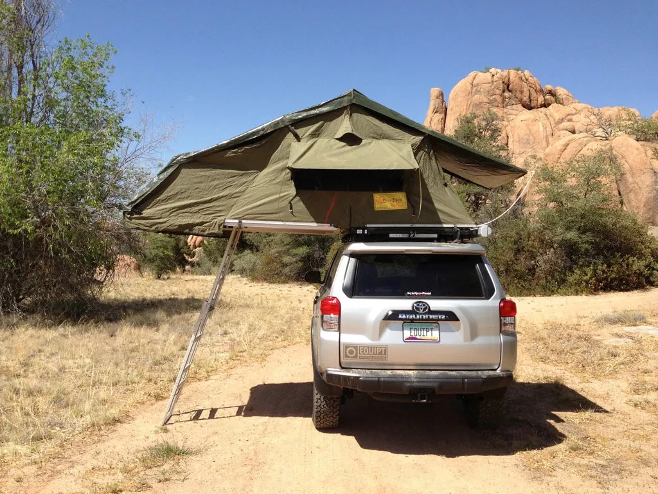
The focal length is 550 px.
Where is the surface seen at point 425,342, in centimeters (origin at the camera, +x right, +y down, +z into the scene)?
(88, 87, 501)

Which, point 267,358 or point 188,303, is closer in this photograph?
point 267,358

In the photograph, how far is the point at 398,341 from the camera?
5.03 meters

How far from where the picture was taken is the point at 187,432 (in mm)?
6027

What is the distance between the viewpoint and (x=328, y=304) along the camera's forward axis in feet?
17.0

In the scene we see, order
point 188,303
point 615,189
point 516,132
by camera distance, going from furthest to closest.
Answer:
point 516,132
point 615,189
point 188,303

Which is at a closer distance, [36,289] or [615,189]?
[36,289]

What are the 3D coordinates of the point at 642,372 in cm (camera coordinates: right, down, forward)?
(466, 187, 814)

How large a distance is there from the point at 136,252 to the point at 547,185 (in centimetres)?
1663

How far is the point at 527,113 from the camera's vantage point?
56.9 metres

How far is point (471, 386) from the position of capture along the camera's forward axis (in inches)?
195

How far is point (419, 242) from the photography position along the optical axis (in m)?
5.41

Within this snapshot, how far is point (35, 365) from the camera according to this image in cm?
901

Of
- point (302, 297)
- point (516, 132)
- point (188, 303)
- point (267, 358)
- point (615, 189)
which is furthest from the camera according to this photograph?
point (516, 132)

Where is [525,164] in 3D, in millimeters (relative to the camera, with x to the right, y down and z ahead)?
(12521, -5208, 34781)

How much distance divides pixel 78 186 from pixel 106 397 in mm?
6232

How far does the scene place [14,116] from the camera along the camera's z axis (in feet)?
41.5

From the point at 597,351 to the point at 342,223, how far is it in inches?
233

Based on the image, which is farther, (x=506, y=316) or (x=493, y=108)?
(x=493, y=108)

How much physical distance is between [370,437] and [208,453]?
65.5 inches

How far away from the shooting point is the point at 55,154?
11.7 meters

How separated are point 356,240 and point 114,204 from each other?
30.4 feet

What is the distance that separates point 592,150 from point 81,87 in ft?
86.4
